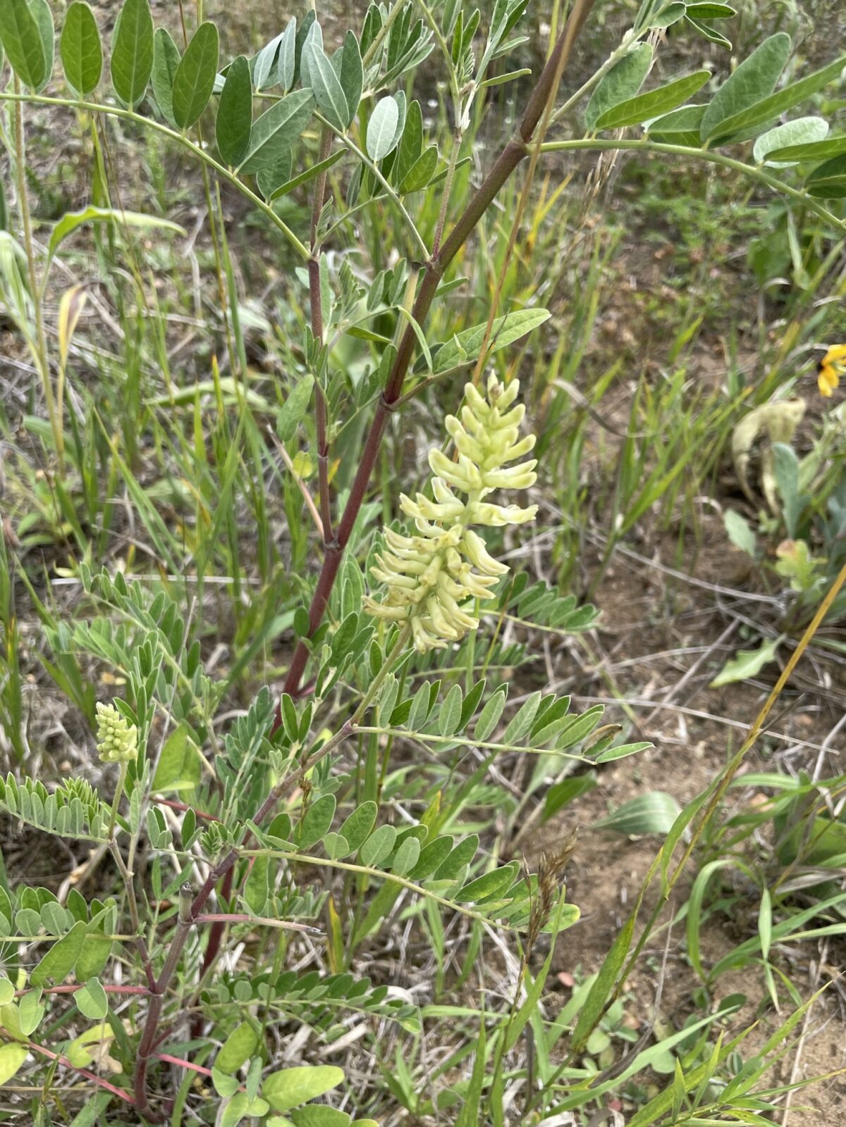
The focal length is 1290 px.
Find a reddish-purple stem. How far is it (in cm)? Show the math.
Position in the image: (355, 497)
Opposite edges: (142, 1113), (577, 0)
Span in pixels = √((577 − 142)² + (1113 − 0)²) = 1195 px
Physical span ≈ 35.0 cm
Distance from the camera = focal length × physical span ÷ span in pixels = 1290 × 35.0 ÷ 1195 = 37.8 cm
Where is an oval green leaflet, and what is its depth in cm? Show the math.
Position in the image: (653, 101)
Opposite edges: (597, 127), (710, 76)
Span in pixels = √((710 − 597)² + (127 − 76)²) = 124 px
Physical span ≈ 3.2 cm
Distance from the camera = focal length × physical span ÷ span in pixels = 1290 × 3.2 ÷ 124 = 33.3 cm
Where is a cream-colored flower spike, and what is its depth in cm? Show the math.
Position in the image: (450, 520)
Opposite edges: (414, 644), (513, 380)
Span in pixels = √((513 − 414)² + (644 − 380)²) = 282 px
Physical span ≈ 6.7 cm
Distance from the camera = focal length × physical span ÷ span in pixels = 1290 × 6.7 ÷ 282 = 30.6 cm
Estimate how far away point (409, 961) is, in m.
0.53
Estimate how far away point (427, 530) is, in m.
0.31
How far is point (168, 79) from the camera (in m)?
0.36
